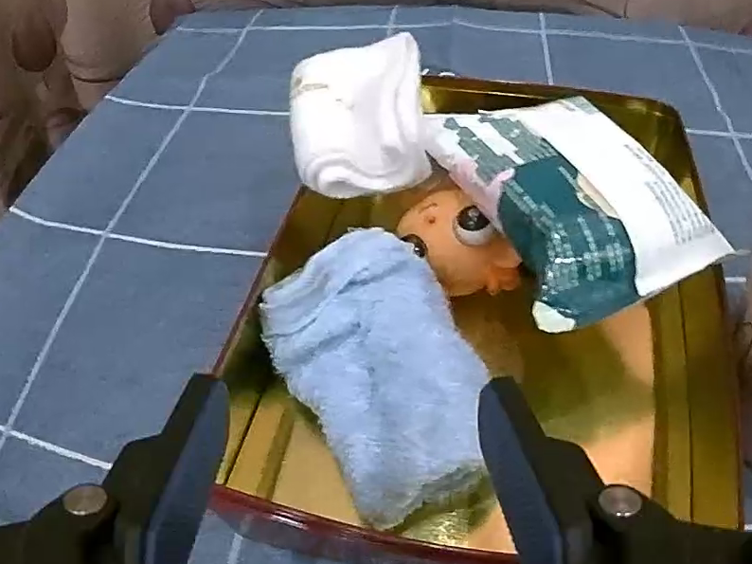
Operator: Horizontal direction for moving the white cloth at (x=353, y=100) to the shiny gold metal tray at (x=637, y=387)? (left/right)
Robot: Right
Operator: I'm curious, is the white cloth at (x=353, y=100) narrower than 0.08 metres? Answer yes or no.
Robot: Yes
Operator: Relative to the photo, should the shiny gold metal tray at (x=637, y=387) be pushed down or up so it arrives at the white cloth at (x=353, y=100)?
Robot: Up
